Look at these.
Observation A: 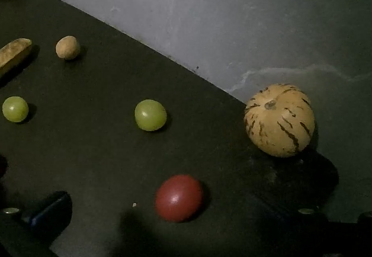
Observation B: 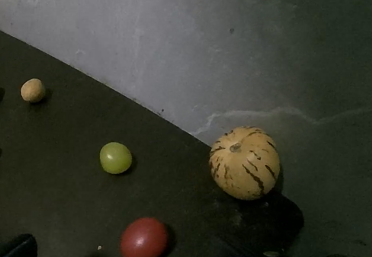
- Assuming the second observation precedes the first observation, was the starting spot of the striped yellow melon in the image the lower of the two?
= yes
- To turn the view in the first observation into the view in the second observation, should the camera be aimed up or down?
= up
